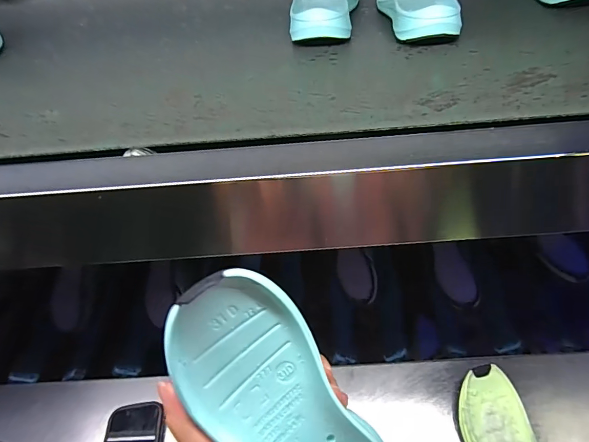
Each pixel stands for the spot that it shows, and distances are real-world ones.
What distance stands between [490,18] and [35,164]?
525 mm

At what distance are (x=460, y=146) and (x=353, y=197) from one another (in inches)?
17.13

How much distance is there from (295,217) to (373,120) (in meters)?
0.42

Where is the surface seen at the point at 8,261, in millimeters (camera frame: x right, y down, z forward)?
(-406, 57, 580)

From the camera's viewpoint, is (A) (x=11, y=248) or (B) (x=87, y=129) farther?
(A) (x=11, y=248)

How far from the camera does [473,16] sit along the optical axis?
461mm

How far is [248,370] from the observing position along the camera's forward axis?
25.6cm

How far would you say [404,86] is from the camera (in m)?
0.37

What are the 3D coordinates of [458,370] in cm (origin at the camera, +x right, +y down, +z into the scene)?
(25.3, 22.8, 57.1)

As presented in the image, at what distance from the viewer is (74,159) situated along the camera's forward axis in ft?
1.15

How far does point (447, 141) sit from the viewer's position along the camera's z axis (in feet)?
0.98

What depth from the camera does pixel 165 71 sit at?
44.9 centimetres

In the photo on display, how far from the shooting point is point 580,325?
2.127ft

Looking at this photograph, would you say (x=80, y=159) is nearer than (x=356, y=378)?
Yes

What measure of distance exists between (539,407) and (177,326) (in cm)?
55.0

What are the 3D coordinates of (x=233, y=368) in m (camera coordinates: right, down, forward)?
(-0.038, 0.095, 0.253)

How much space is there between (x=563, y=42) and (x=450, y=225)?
358 mm

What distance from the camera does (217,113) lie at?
1.229 feet

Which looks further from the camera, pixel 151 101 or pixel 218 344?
pixel 151 101

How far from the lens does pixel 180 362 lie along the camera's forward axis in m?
0.24

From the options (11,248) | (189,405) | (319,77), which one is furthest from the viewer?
(11,248)

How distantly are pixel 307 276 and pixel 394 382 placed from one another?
296 mm

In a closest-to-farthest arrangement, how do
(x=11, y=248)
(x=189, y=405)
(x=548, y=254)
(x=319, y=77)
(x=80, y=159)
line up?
(x=189, y=405), (x=80, y=159), (x=319, y=77), (x=11, y=248), (x=548, y=254)
